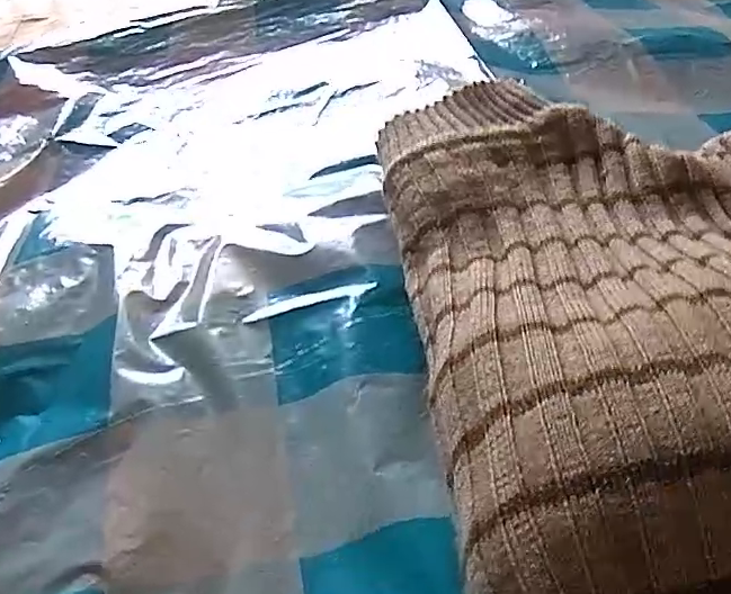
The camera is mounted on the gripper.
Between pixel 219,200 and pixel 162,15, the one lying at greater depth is pixel 162,15.
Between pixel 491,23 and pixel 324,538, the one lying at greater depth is pixel 491,23.
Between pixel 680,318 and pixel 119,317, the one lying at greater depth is pixel 119,317.
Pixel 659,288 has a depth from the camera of 0.21 metres.
